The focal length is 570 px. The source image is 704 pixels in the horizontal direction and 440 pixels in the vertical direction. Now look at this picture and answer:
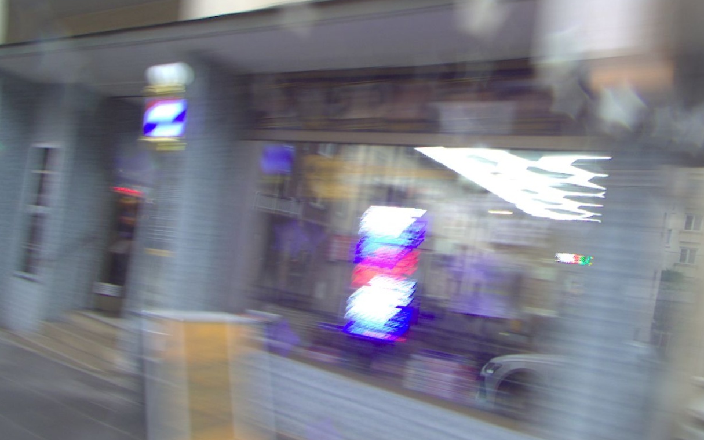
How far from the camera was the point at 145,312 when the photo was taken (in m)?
6.36

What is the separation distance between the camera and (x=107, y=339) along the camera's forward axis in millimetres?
7235

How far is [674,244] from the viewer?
3355mm

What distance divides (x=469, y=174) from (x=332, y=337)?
4477mm

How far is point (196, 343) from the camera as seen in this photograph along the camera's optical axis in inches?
145

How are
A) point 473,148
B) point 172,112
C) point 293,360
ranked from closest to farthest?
point 473,148, point 293,360, point 172,112

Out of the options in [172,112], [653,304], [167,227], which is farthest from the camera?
[167,227]

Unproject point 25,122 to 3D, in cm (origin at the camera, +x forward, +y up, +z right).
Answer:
(854, 124, -440)

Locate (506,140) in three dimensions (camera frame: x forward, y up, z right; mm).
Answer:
(4129, 554, 1125)

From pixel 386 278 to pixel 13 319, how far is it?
611 centimetres

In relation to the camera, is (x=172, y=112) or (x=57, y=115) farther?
(x=57, y=115)

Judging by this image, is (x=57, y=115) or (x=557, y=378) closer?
(x=557, y=378)

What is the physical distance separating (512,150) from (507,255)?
1.16 meters

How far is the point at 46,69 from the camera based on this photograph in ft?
25.2

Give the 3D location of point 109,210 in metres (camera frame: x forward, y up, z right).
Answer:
(8.29, 0.09, -3.27)

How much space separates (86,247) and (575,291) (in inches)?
265

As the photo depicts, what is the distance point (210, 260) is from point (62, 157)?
11.1 ft

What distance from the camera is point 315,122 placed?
17.5 ft

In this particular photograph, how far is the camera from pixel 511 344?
476cm

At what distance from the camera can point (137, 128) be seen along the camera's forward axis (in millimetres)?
8467

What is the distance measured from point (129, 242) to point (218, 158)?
17.2 ft

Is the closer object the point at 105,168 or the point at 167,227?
the point at 167,227

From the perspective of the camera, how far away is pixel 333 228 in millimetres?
7139
